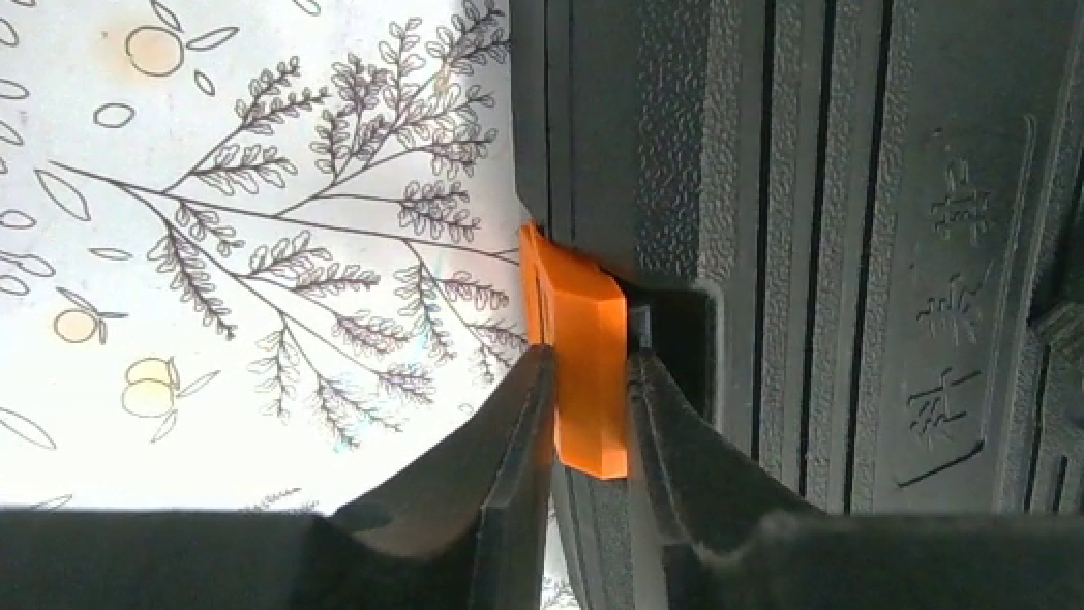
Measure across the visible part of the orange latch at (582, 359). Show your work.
True size: about 4.0 cm
Edges: (570, 252), (595, 476)
Size in pixels = sqrt((595 - 570)^2 + (476 - 252)^2) = 225 px
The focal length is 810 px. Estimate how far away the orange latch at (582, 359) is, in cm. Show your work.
Depth = focal length * true size / size in pixels = 810 * 4.0 / 225 = 14.4 cm
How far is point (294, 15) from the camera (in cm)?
15.1
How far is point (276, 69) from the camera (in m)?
0.153
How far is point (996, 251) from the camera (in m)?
0.163
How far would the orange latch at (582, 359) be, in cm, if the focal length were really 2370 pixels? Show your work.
Depth = focal length * true size / size in pixels = 2370 * 4.0 / 225 = 42.1 cm
